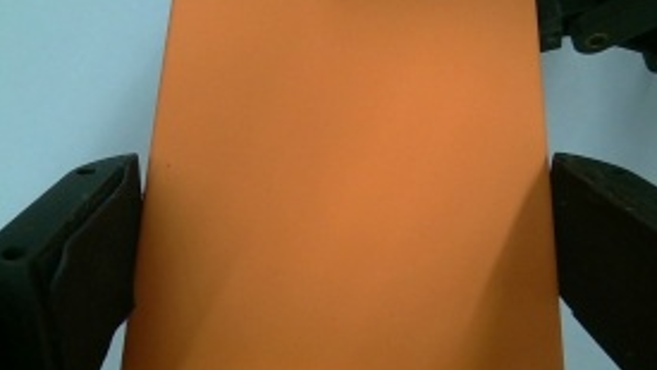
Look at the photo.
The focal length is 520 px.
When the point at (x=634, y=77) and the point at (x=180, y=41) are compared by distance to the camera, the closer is the point at (x=180, y=41).
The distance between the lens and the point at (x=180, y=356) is 8.2 cm.
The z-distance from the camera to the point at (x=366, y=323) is 8.3 cm.
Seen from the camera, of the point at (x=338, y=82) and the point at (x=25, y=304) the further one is the point at (x=338, y=82).
